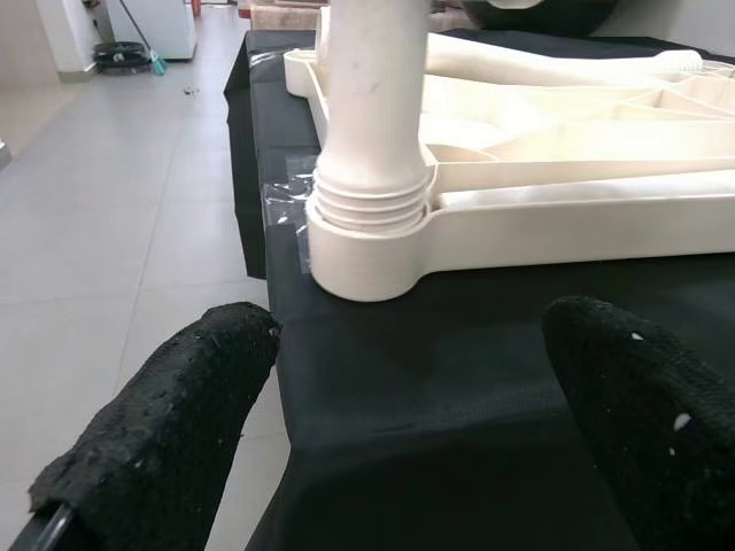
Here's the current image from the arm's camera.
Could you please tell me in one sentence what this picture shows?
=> A gripper with two dark, fabric-covered fingers is positioned near a cream-coloured plastic frame with an upright post, resting on a black-covered table.
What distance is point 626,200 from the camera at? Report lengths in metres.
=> 0.250 meters
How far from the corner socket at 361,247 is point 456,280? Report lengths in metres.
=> 0.070 meters
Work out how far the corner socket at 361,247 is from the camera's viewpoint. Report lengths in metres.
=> 0.215 meters
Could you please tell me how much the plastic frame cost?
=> The photo can't show its price.
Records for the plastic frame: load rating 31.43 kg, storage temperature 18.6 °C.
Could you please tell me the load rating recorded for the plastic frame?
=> The recorded load rating is 31.43 kg.
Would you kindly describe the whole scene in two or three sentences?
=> A pale plastic structure with a ribbed base and a post fitted at its corner lies on a surface covered in black material, with some clear tape near the edge. Two dark, textured gripper fingers reach in from the bottom of the view. To the left, a light tiled floor stretches back to a white object and a cleaning tool with a turquoise end.
